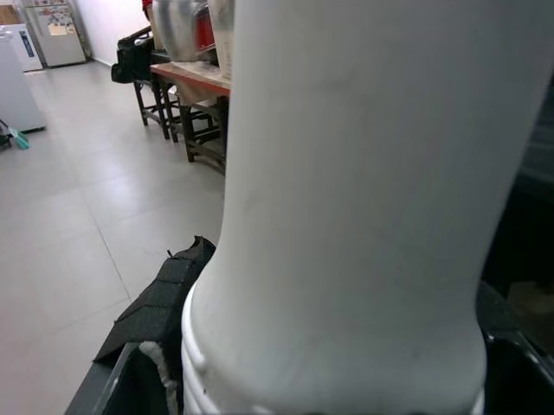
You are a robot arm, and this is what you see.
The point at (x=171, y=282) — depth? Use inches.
3.0 inches.

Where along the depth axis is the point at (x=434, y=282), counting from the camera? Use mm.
63 millimeters.

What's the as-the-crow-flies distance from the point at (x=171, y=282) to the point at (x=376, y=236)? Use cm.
4.4 centimeters.

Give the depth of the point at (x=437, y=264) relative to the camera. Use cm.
6.3 centimeters.

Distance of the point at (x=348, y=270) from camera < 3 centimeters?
No.

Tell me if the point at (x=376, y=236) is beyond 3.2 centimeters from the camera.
Yes.

